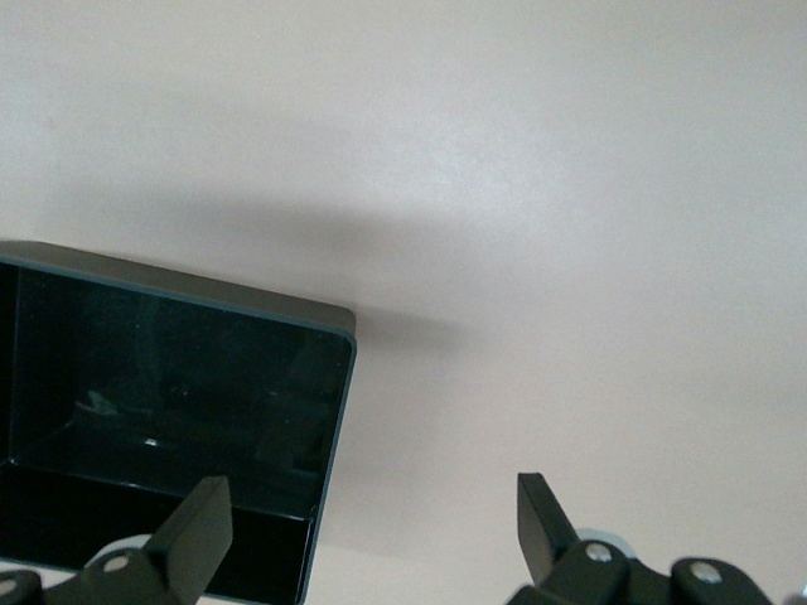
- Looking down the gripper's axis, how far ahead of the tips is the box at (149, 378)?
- Roughly 273 mm
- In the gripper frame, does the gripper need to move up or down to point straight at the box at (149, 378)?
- Down
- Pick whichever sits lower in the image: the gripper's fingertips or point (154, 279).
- The gripper's fingertips
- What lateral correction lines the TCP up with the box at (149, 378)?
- Left: 219 mm
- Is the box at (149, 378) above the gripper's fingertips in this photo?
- Yes
